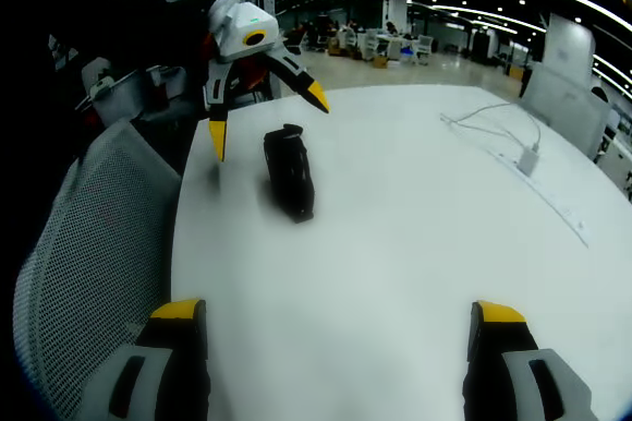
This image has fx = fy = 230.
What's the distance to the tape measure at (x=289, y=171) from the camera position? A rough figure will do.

254 millimetres.

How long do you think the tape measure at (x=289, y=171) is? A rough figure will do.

117 millimetres.

